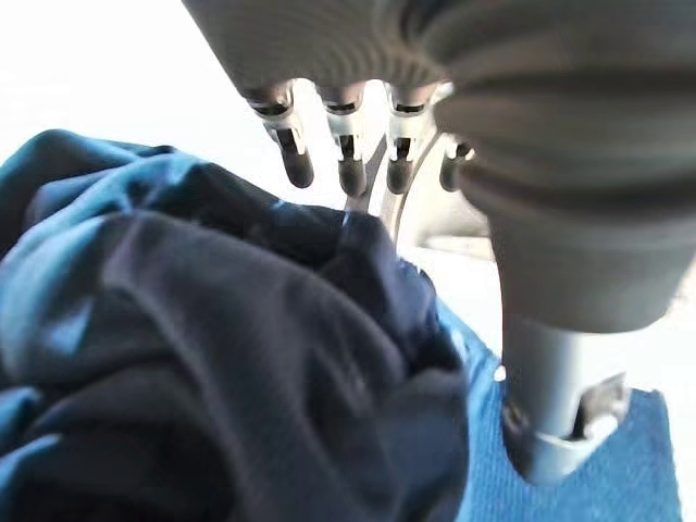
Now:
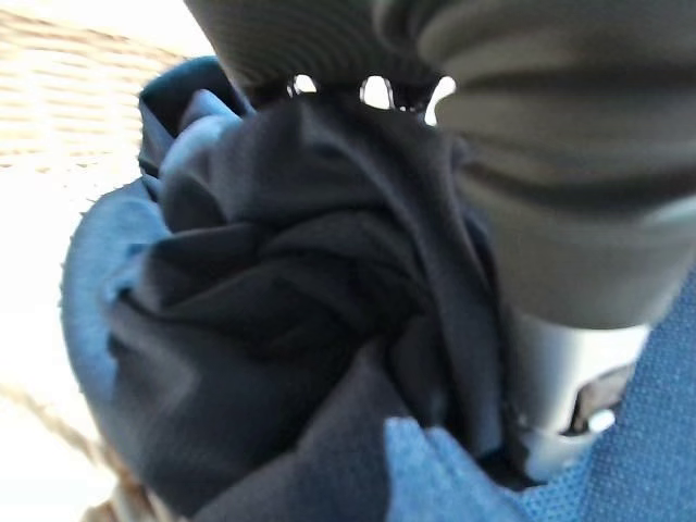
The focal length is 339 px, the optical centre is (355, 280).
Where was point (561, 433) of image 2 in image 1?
on the gripper
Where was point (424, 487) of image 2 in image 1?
out of view
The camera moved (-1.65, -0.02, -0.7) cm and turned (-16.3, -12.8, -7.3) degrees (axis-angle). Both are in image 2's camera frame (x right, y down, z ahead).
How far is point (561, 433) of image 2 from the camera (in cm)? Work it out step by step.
In image 1: it moves with the camera, so can't triangulate
Estimated depth ≈ 7.5 cm
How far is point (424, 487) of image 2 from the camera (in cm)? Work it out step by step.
In image 1: out of view, so can't triangulate
Estimated depth ≈ 6.2 cm
